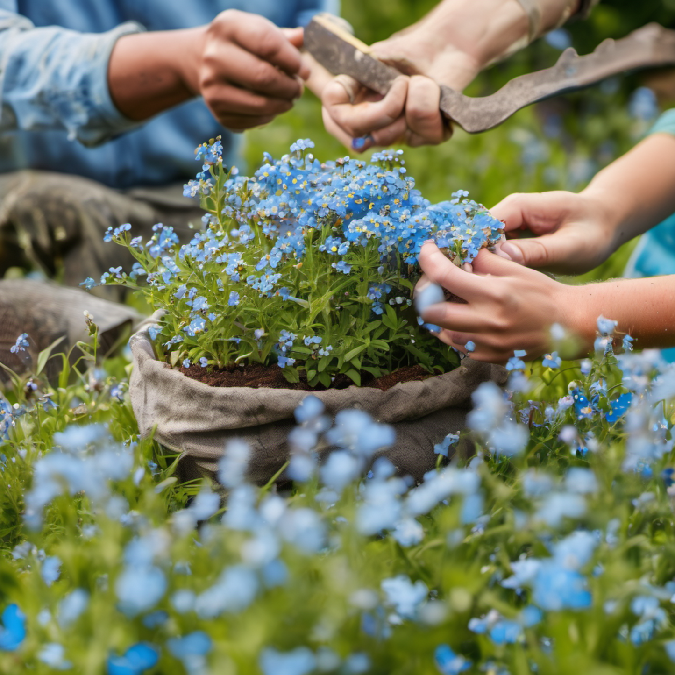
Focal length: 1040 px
does the burlap sack planter at (273, 414) sit further than 60 centimetres away from the lens
Yes
Which is nearer to us in this shot, the spot at (436, 32) or the spot at (582, 483)? Tell me briefly.
Pretty sure it's the spot at (582, 483).
Depth reading at the spot at (212, 86)? Answer in cm. Tell me briefly.
132.9 centimetres from the camera.
the depth at the spot at (341, 200)? Answer in cm. Tell me briefly.
97.8 centimetres, roughly.
